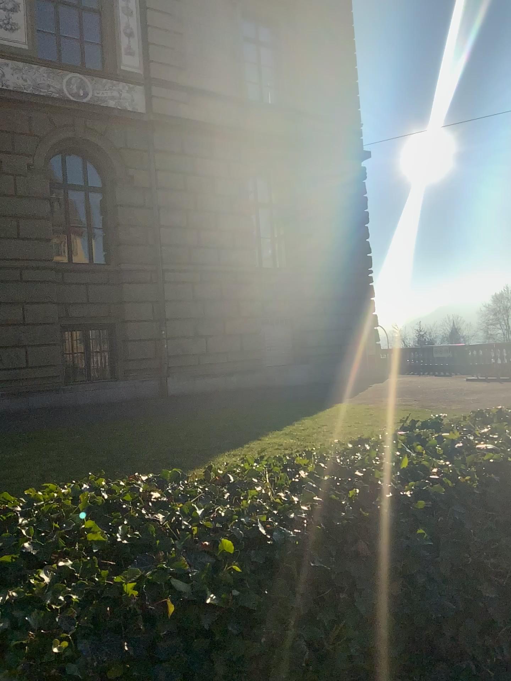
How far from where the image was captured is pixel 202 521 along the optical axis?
1485mm

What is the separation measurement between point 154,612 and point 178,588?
81mm

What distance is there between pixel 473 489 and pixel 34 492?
1.35 metres

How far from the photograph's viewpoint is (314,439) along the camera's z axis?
2.46m

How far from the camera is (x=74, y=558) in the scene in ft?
4.28

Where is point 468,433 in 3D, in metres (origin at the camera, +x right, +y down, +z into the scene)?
(0.87, 0.41, 2.30)

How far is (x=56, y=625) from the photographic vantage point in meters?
1.08

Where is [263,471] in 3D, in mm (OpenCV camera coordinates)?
(30, 456, 1864)

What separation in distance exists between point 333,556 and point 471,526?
1.65ft

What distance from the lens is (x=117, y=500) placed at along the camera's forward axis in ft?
5.24

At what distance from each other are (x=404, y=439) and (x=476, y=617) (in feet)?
2.71

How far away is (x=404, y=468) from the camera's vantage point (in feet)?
6.15

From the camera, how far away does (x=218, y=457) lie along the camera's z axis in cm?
213

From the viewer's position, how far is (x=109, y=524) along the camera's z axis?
1.46m

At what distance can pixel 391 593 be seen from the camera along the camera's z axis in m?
1.44

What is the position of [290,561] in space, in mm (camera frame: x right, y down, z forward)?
(88, 565, 1396)
